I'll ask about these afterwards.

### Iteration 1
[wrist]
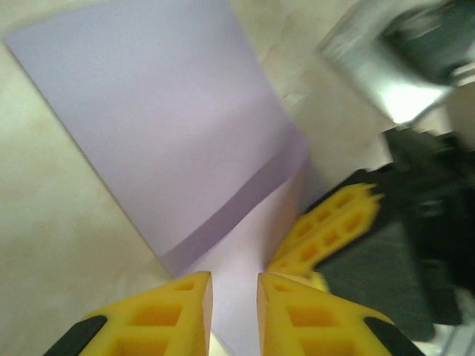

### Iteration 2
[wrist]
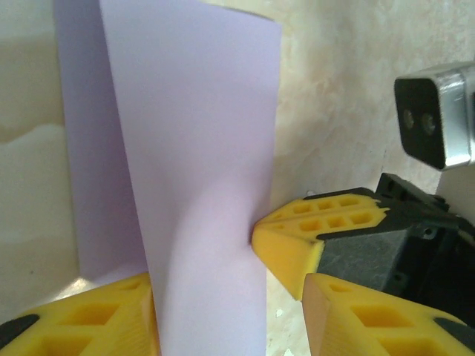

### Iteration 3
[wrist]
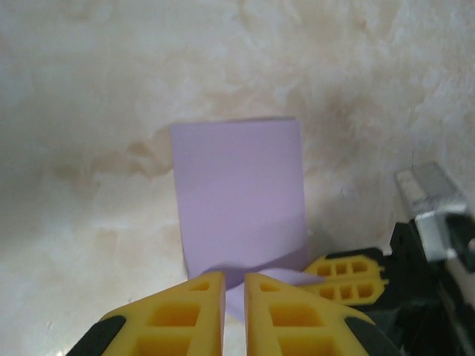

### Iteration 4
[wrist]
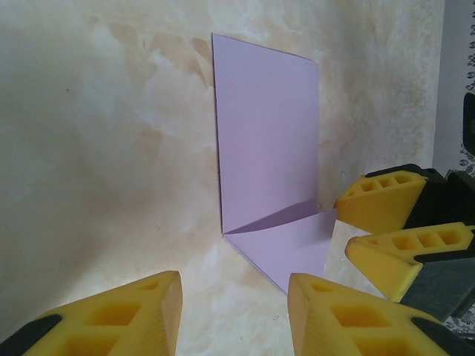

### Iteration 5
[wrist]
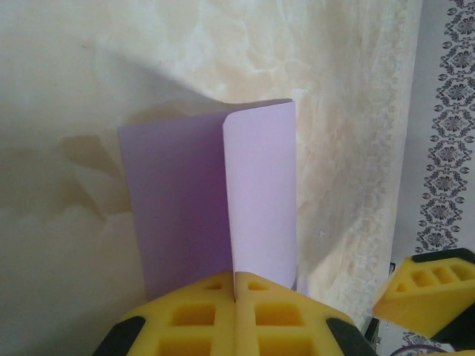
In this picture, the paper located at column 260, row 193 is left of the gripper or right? right
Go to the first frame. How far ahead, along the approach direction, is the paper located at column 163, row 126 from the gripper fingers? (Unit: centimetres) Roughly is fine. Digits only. 5
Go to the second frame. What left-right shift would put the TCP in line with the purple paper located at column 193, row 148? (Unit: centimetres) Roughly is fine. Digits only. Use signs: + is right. -2
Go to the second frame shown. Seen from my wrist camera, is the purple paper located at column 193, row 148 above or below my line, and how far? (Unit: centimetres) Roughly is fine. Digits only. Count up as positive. +3
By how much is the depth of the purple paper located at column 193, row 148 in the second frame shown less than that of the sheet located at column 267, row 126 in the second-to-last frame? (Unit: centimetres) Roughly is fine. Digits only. 5
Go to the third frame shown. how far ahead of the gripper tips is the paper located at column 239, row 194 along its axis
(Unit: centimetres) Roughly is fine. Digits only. 10
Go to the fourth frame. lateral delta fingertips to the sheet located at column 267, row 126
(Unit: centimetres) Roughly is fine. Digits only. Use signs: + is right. +2
